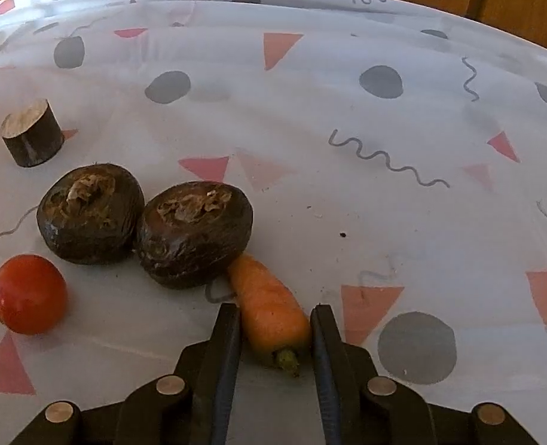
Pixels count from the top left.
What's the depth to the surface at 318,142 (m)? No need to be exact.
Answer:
0.19m
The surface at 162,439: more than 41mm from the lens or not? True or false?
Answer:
true
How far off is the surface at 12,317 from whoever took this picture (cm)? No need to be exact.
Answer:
10cm
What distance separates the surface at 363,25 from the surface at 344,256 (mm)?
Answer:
244mm
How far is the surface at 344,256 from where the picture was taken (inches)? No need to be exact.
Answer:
6in
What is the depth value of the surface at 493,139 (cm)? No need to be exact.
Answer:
20cm
